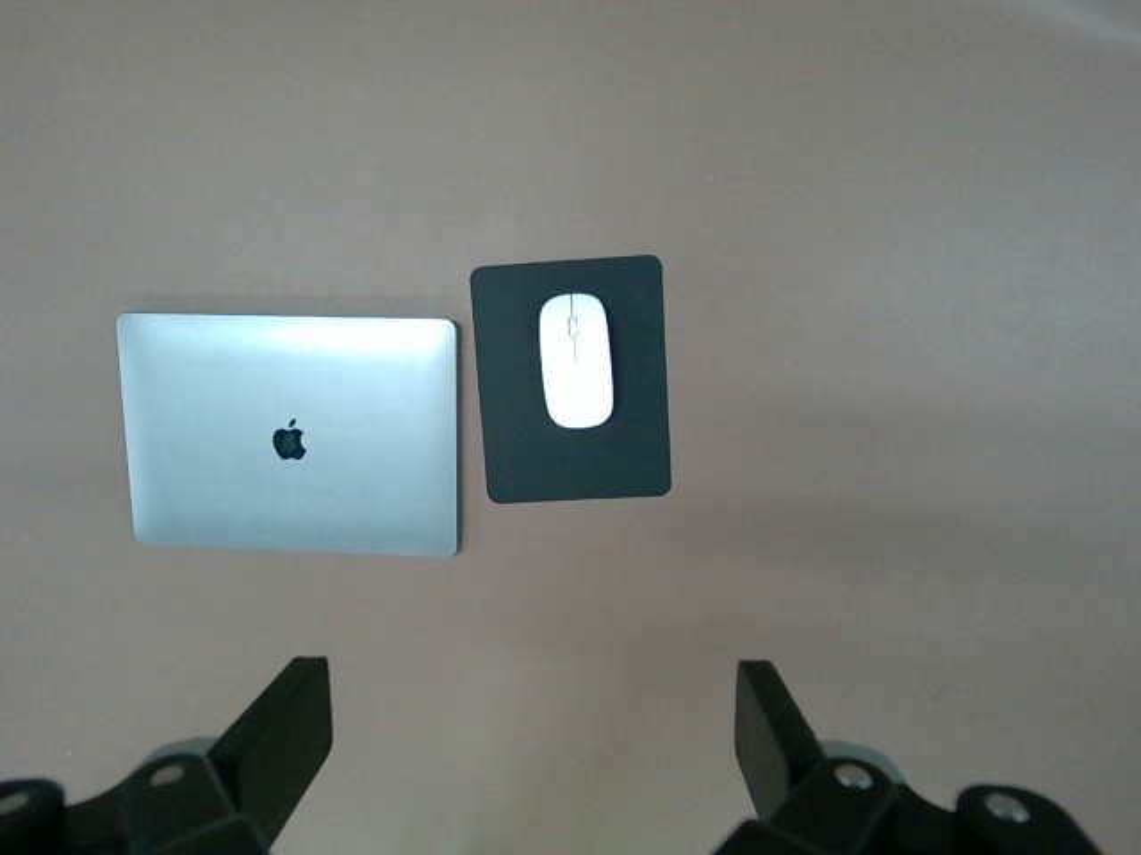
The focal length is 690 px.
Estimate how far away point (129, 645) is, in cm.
66.0
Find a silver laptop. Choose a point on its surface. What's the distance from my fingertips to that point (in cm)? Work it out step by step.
Where the fingertips would meet: pixel (532, 696), depth ≈ 16.4 cm
Silver laptop: pixel (282, 431), depth ≈ 61.3 cm
Ahead = object depth - fingertip depth = 61.3 - 16.4 = 44.9 cm
Right of the fingertips ≈ -25.1 cm
Down from the fingertips ≈ -6.5 cm
Straight-line distance = √(ahead² + right² + down²) = √(44.9² + (-25.1)² + (-6.5)²) = 51.8 cm
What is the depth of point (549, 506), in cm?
62.0
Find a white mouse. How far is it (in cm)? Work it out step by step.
Location: (573, 319)
Edge pixels: (571, 294), (581, 429)
Span in the image = √((581 - 571)² + (429 - 294)²) = 135 px
True span ≈ 11.3 cm
Depth = focal length × true span / span in the image = 690 × 11.3 / 135 = 57.8 cm
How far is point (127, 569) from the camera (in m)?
0.648
